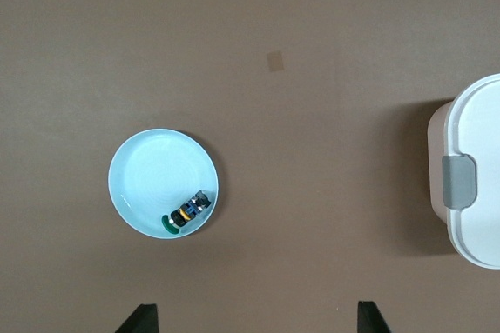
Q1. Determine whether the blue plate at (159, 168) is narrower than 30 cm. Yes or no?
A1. Yes.

